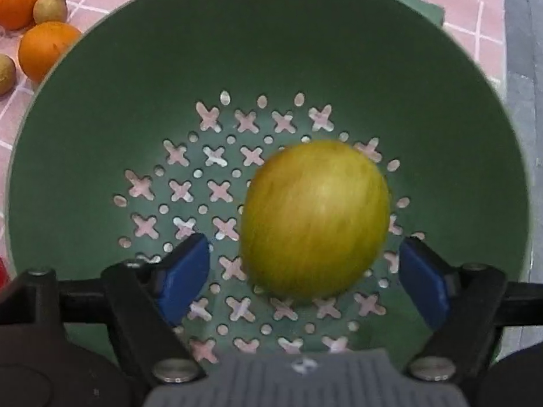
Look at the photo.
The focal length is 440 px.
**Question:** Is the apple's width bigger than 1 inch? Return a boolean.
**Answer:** true

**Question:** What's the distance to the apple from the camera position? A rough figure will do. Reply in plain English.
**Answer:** It's 6 inches away.

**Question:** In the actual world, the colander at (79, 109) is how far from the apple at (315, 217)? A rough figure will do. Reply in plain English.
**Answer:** It comes to 4 inches.

